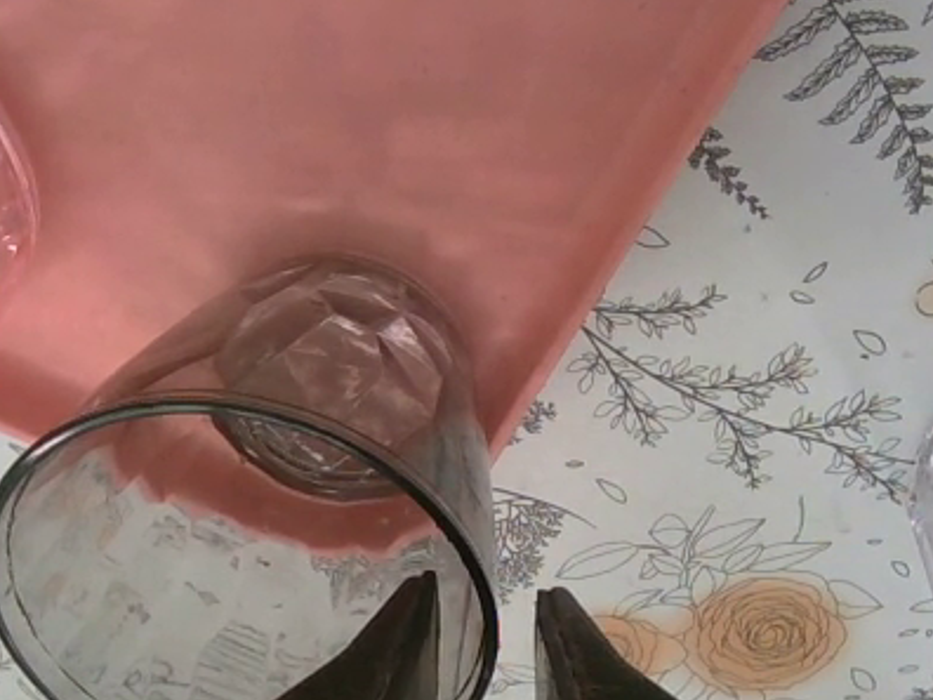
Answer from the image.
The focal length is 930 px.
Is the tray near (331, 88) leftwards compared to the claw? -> yes
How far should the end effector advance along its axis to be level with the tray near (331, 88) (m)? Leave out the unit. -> 0.08
